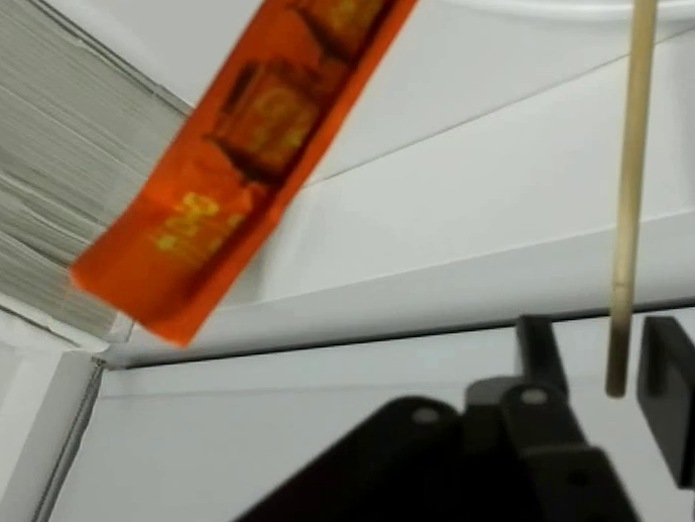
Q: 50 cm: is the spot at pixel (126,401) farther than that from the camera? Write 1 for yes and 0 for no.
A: 1
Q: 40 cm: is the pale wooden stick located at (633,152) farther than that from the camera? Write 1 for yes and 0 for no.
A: 0
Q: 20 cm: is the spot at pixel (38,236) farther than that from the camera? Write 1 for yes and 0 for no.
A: 1
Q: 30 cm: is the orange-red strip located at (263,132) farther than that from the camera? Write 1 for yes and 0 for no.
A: 0
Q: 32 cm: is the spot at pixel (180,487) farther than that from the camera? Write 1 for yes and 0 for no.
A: 1
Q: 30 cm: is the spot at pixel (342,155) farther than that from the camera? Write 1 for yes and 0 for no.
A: 1
